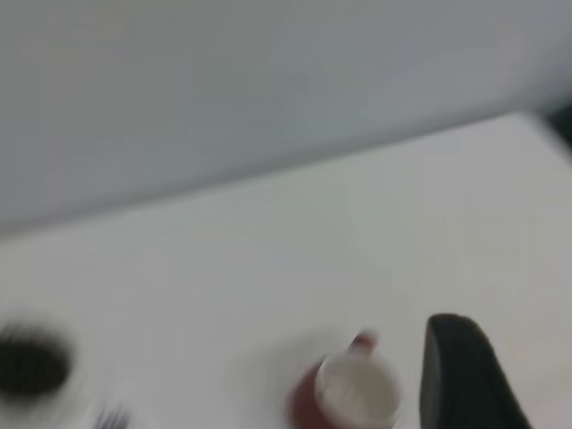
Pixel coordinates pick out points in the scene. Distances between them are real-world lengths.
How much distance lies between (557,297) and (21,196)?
64.0 centimetres

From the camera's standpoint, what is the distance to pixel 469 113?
3.437ft

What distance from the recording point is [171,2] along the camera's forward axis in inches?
24.08

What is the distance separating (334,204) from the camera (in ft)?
2.936

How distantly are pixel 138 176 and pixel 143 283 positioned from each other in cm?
12.0

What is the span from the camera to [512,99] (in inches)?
42.53

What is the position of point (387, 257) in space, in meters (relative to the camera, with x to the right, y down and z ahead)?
(0.122, 0.052, 0.867)

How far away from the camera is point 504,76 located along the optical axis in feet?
3.310

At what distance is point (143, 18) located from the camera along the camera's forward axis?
0.610m

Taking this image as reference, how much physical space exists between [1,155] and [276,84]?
288 millimetres

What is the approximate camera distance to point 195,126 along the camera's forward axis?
2.509 feet

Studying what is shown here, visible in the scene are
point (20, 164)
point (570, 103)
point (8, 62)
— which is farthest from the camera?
point (570, 103)

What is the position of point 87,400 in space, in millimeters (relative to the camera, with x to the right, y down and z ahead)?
(-183, 171, 668)

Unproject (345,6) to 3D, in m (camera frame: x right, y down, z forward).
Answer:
(0.060, -0.211, 0.724)

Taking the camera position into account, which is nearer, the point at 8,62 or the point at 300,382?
the point at 8,62

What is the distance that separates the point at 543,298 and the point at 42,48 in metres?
0.646

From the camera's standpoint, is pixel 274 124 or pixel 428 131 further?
pixel 428 131

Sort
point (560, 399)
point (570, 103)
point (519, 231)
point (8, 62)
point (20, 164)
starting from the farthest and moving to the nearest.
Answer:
1. point (570, 103)
2. point (519, 231)
3. point (560, 399)
4. point (20, 164)
5. point (8, 62)

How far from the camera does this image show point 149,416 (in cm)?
67.5

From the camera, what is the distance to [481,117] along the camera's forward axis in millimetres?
1079

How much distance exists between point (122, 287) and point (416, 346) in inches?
12.88

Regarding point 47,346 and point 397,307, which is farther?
point 397,307

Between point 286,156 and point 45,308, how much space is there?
349mm
